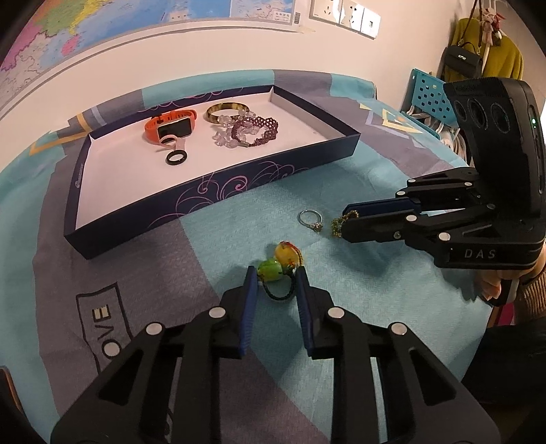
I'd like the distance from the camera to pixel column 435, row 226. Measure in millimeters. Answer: 93
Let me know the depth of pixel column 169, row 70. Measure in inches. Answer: 10.0
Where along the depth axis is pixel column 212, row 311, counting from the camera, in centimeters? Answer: 7.8
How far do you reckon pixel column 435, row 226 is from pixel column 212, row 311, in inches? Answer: 4.8
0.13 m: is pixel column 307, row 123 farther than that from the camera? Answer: yes
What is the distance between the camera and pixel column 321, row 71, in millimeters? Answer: 410
